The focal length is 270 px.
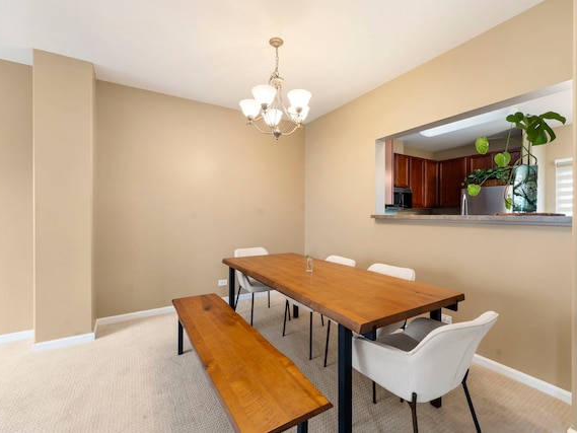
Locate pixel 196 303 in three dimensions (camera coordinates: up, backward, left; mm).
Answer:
(-762, -2343, 802)

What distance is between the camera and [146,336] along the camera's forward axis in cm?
270

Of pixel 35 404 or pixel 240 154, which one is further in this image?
pixel 240 154

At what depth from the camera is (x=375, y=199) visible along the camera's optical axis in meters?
3.08

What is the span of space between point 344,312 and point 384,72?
2.51 m

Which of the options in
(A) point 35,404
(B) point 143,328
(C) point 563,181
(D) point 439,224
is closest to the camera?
(A) point 35,404

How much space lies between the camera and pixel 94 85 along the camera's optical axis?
2846 millimetres

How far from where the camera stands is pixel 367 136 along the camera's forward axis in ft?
10.3

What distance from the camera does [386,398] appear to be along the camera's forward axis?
1763 millimetres

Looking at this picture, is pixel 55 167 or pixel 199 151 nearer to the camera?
pixel 55 167

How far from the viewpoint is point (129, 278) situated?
3.13m

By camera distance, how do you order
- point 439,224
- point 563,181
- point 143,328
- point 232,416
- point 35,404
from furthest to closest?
point 563,181, point 143,328, point 439,224, point 35,404, point 232,416

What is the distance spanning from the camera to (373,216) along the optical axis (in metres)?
3.06

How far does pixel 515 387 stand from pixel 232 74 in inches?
142

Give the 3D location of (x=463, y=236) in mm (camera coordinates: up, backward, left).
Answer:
(-176, -2263, -1517)

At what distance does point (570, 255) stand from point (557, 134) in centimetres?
298

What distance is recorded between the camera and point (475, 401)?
1.72 m

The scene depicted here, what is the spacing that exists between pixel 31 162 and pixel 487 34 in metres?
4.25

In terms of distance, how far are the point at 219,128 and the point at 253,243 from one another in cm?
167

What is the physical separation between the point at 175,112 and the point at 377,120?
2.45 meters

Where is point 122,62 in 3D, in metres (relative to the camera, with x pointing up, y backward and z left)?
(1.49, -2.61, 1.60)

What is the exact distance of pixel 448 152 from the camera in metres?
5.01

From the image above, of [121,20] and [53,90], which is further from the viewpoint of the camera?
[53,90]
